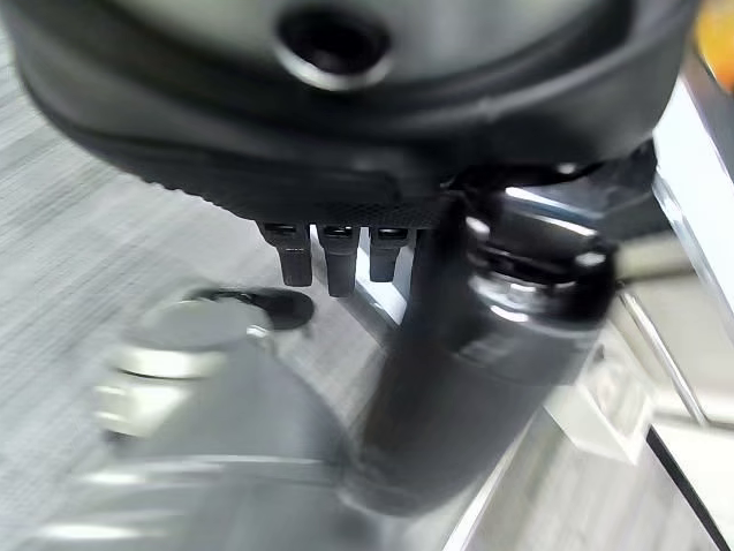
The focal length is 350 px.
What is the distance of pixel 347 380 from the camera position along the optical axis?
2.017 feet

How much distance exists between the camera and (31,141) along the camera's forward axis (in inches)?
20.66

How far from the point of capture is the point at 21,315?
19.21 inches

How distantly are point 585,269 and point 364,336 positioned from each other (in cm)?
59.4

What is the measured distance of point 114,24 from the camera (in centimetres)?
4.4

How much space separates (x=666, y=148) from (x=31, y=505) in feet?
2.51

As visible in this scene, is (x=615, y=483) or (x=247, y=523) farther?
(x=615, y=483)

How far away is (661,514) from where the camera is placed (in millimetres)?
885

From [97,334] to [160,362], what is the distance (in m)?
0.38

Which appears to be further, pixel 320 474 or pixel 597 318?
pixel 320 474

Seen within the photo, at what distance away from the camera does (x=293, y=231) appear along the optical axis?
109mm

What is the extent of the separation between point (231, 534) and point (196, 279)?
45.6cm

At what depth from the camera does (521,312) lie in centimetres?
6.4

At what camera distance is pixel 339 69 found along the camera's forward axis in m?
0.05

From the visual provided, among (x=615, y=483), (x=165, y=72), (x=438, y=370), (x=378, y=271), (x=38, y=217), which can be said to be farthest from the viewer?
(x=615, y=483)

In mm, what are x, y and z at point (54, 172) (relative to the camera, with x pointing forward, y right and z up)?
(529, -451, 148)

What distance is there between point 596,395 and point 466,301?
2.658ft

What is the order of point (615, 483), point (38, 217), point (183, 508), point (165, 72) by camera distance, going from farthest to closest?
1. point (615, 483)
2. point (38, 217)
3. point (183, 508)
4. point (165, 72)

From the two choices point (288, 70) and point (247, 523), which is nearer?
point (288, 70)

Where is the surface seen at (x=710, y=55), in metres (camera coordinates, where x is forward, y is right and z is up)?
(0.236, 0.242, 0.155)

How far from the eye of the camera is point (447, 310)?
2.74 inches

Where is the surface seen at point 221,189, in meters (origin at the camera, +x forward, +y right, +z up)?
(0.067, -0.027, 0.016)

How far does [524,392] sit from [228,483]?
18.1 cm
